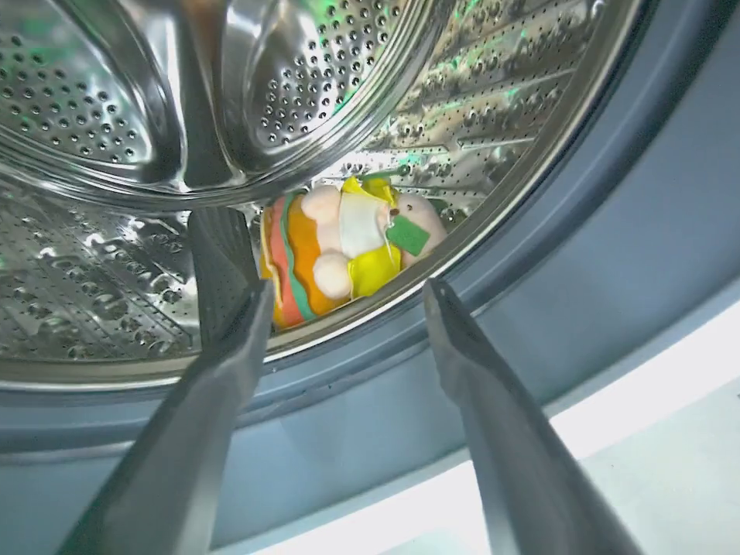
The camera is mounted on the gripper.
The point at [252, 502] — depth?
Estimated at 16.9 cm.

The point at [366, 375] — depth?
Estimated at 21.2 cm.

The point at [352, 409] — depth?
Estimated at 20.1 cm.

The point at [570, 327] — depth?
Estimated at 16.3 cm.

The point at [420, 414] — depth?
Estimated at 19.1 cm.

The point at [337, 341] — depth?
Estimated at 22.4 cm.

